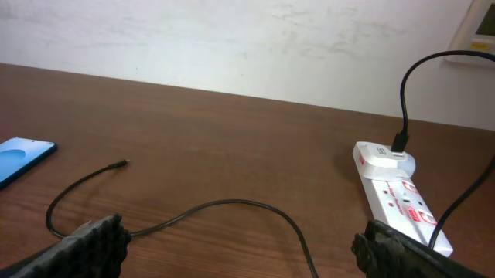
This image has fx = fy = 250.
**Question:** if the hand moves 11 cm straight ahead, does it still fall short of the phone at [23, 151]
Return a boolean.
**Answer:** true

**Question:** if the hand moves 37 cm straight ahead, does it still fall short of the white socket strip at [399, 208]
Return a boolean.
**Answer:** false

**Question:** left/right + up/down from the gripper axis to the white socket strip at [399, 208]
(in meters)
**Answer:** The gripper should go 0.185 m right and 0.132 m down.

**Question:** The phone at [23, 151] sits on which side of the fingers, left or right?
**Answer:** Left, no doubt.

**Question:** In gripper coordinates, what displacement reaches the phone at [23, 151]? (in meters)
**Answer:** Using the gripper's own axes, the move from the fingertips to the phone at [23, 151] is 0.317 m left, 0.093 m down and 0.240 m forward.

